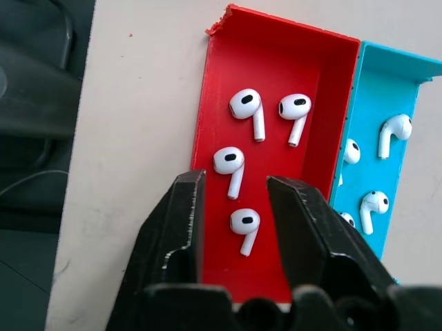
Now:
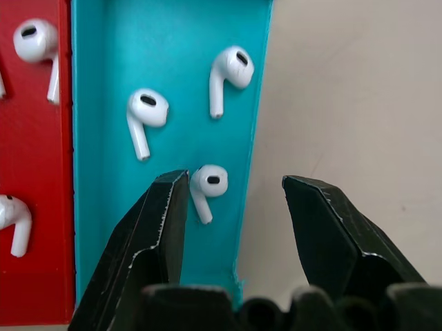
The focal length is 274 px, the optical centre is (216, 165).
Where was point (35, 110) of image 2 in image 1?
[272, 149]
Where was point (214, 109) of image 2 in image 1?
[383, 154]
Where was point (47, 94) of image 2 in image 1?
[289, 139]
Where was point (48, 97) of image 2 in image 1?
[290, 141]
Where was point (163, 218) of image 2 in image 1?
on the gripper
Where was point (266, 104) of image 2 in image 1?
[407, 151]
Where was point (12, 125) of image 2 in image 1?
[256, 158]
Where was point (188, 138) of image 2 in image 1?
[362, 172]
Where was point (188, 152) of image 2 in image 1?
[361, 182]
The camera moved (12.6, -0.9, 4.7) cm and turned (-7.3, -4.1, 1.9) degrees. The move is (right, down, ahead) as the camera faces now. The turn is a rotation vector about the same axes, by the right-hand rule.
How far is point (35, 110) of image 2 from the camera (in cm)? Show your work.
In image 1: (272, 149)
Lens distortion: small
Without the rotation = (272, 149) rotated by (7.3, 4.1, -1.9) degrees = (293, 111)
Shift in x = 293 − 35 = 258 px
Pixels from centre = 293 − 216 = 77 px
Depth = (focal length × move right − pixels from centre × move ahead) ÷ shift = (274 × 12.6 − 77 × 4.7) ÷ 258 = (3452.4 − 361.9) ÷ 258 = 3090.5 ÷ 258 = 12.0 cm
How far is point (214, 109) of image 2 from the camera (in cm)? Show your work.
In image 1: (383, 154)
Lens distortion: small
Without the rotation = (383, 154) rotated by (7.3, 4.1, -1.9) degrees = (413, 111)
Shift in x = 413 − 214 = 199 px
Pixels from centre = 413 − 216 = 197 px
Depth = (focal length × move right − pixels from centre × move ahead) ÷ shift = (274 × 12.6 − 197 × 4.7) ÷ 199 = (3452.4 − 925.9) ÷ 199 = 2526.5 ÷ 199 = 12.7 cm
